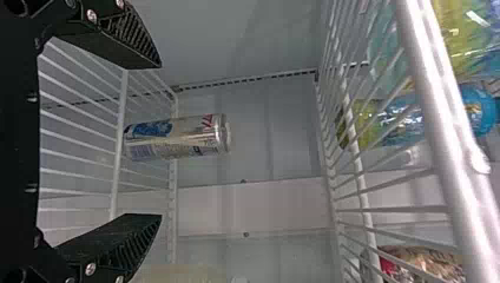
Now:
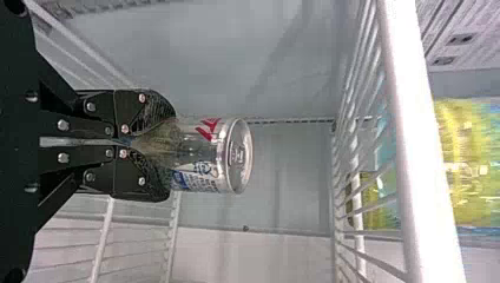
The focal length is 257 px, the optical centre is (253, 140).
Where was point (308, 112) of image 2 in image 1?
[292, 65]
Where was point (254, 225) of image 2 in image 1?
[250, 178]
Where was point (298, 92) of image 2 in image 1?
[283, 42]
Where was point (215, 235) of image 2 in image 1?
[215, 190]
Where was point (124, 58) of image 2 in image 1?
hidden
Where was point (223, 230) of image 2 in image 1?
[222, 185]
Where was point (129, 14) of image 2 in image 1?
out of view
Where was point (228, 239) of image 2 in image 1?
[228, 192]
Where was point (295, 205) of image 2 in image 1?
[287, 154]
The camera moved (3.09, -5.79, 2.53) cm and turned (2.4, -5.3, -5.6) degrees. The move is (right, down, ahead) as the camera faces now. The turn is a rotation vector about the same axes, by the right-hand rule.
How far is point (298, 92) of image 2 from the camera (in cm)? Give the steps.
Match in image 1: (283, 42)
Lens distortion: small
Corrected for the turn = (283, 42) rotated by (-2.4, 5.3, 5.6) degrees = (316, 57)
Shift in y = 57 − 92 = -35 px
Pixels from centre = 57 − 140 = -83 px
Depth = (focal length × move down − pixels from centre × move ahead) ÷ shift = (257 × (-5.79) − (-83) × 2.53) ÷ (-35) = (-1488.03 − (-209.99)) ÷ (-35) = -1278.04 ÷ (-35) = 36.5 cm
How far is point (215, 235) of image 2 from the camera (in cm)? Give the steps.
Match in image 1: (215, 190)
Lens distortion: small
Corrected for the turn = (215, 190) rotated by (-2.4, 5.3, 5.6) degrees = (234, 198)
Shift in y = 198 − 235 = -37 px
Pixels from centre = 198 − 140 = 58 px
Depth = (focal length × move down − pixels from centre × move ahead) ÷ shift = (257 × (-5.79) − 58 × 2.53) ÷ (-37) = (-1488.03 − 146.74) ÷ (-37) = -1634.77 ÷ (-37) = 44.2 cm
